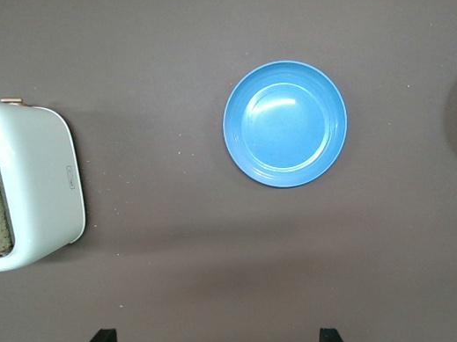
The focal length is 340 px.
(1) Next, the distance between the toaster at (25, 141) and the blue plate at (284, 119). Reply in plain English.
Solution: roughly 0.376 m
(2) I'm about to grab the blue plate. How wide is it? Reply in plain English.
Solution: I'd say 0.198 m.
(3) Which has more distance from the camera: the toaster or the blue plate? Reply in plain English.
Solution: The blue plate is more distant.
